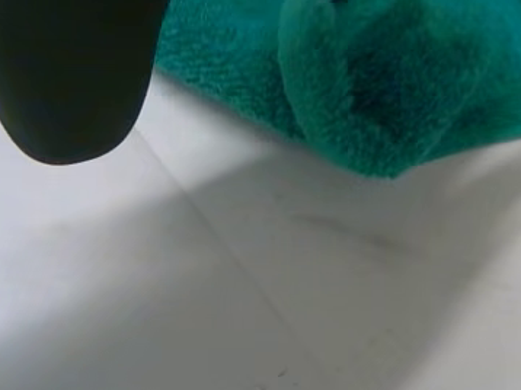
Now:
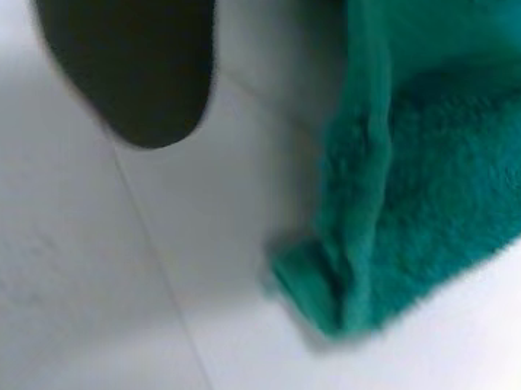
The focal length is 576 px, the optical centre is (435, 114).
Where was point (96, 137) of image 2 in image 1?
[263, 304]
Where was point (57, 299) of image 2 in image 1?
out of view
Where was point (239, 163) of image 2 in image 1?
[356, 291]
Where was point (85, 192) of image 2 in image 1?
[269, 346]
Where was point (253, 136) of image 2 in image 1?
[359, 266]
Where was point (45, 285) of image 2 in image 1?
out of view
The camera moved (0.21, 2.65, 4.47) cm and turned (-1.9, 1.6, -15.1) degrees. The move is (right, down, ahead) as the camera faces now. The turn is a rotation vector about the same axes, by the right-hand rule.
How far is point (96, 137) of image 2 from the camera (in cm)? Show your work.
In image 1: (263, 304)
Lens distortion: small
Corrected for the turn = (263, 304) rotated by (1.9, -1.6, 15.1) degrees = (206, 232)
Disparity in x = 206 − 96 = 110 px
Pixels from centre = 206 − 435 = -229 px
Depth = (focal length × move right − pixels from centre × move ahead) ÷ disparity = (576 × 0.21 − (-229) × 4.47) ÷ 110 = (120.96 − (-1023.63)) ÷ 110 = 1144.59 ÷ 110 = 10.4 cm
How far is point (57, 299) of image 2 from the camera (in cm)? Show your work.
In image 1: out of view, so can't triangulate
Estimated depth ≈ 8.9 cm
